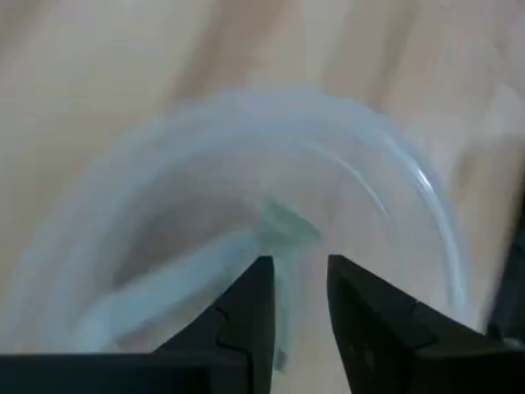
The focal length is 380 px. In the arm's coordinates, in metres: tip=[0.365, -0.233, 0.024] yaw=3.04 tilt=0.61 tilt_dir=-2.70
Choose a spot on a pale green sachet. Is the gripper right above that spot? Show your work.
Pale green sachet: at (284, 226)
Going straight down, the gripper lands at: (252, 252)
Error right in the picture ~ 0.013 m
Error up in the picture ~ 0.008 m
Picture right, in the arm's axes = (cos(yaw), sin(yaw)) = (cos(3.04), sin(3.04)) = (-0.995, 0.101)
Picture up, in the arm's axes = (-sin(yaw), cos(yaw)) = (-0.101, -0.995)
Move = error right * picture right + error up * picture up = 0.013 * (-0.995, 0.101) + 0.008 * (-0.101, -0.995) = (-0.014, -0.007) m
Target = tip + move = (0.365, -0.233) + (-0.014, -0.007) = (0.351, -0.240) m
Distance to move = sqrt((-0.014)**2 + (-0.007)**2) = 0.016 m
Lined up (within 0.02 m)? 0.016 < 0.02, so yes
